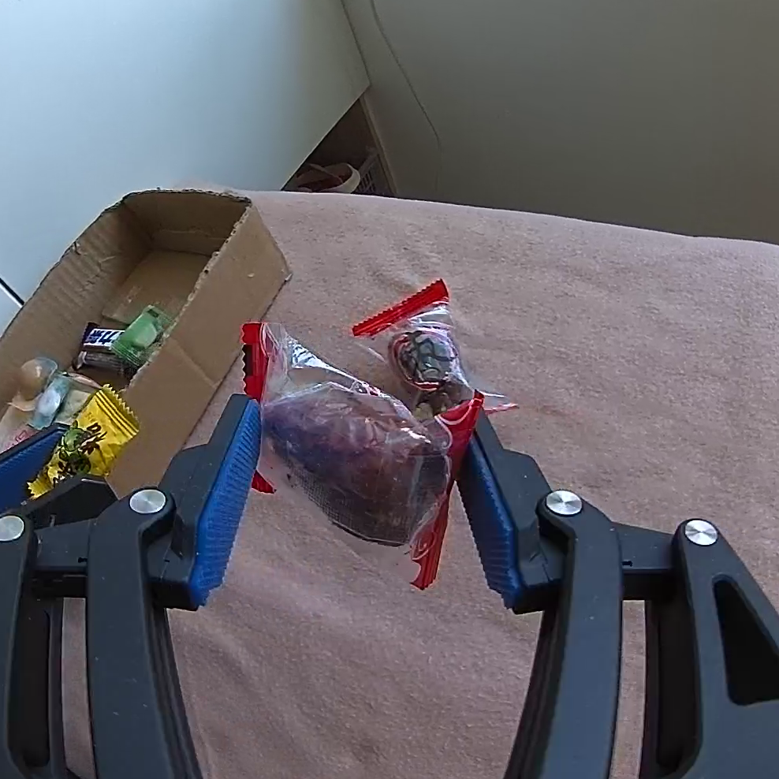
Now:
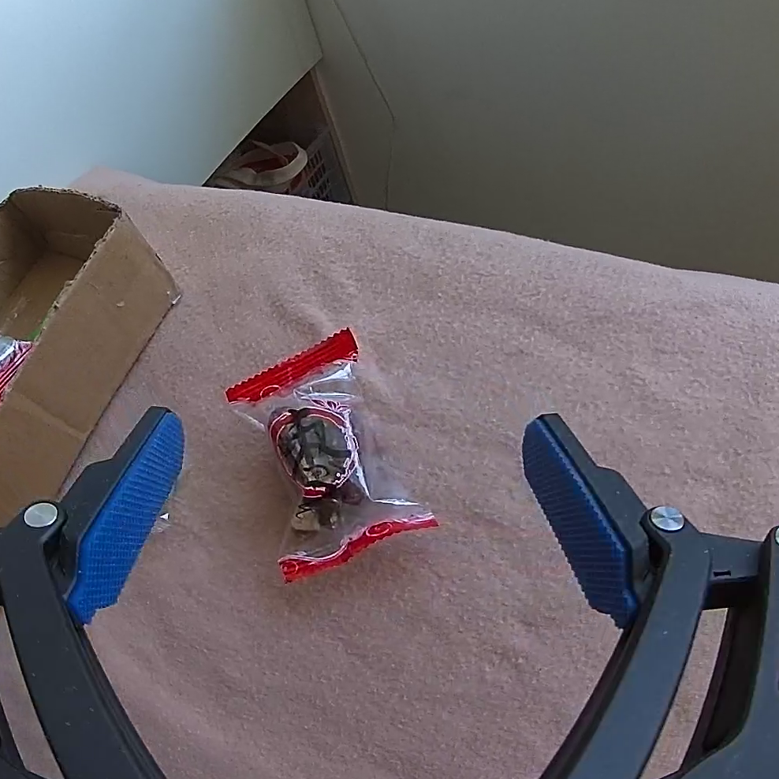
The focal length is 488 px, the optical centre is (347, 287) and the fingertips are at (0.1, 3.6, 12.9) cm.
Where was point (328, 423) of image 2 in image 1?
[436, 340]
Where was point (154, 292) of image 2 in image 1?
[274, 269]
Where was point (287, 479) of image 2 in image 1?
[404, 385]
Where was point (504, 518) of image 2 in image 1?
[564, 408]
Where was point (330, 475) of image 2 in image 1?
[441, 373]
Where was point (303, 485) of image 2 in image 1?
[421, 382]
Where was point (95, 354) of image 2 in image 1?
[230, 315]
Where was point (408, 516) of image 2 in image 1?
[497, 405]
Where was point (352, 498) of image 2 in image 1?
[455, 393]
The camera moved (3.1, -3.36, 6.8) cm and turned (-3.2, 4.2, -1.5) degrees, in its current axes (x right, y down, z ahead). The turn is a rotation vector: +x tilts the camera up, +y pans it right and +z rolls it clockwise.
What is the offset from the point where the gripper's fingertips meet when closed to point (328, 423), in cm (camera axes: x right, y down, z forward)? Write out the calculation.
In image 1: (436, 340)
Lens distortion: small
With the camera's turn undone = (436, 340) rotated by (3.2, -4.2, 1.5) degrees = (398, 314)
Parallax in y = 314 − 423 = -109 px
Pixels from centre = 314 − 287 = 27 px
Depth = (focal length × move down − pixels from centre × move ahead) / parallax = (488 × (-3.36) − 27 × 6.8) / (-109) = (-1639.68 − 183.6) / (-109) = -1823.28 / (-109) = 16.7 cm
Right of the camera ≈ -0.7 cm
Down from the camera ≈ 4.8 cm
Offset = (right, down, depth) − fingertips = (-0.7, 4.8, 16.7) − (0.1, 3.6, 12.9) = (-0.8, 1.2, 3.8) cm
Between the fingers? no
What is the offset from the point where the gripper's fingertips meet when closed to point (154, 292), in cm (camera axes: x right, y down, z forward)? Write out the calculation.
In image 1: (274, 269)
Lens distortion: too large to triangulate
Depth ≈ 24.3 cm
Right of the camera ≈ -10.2 cm
Down from the camera ≈ 0.3 cm
Offset = (right, down, depth) − fingertips = (-10.2, 0.3, 24.3) − (0.1, 3.6, 12.9) = (-10.3, -3.3, 11.4) cm
Between the fingers? no
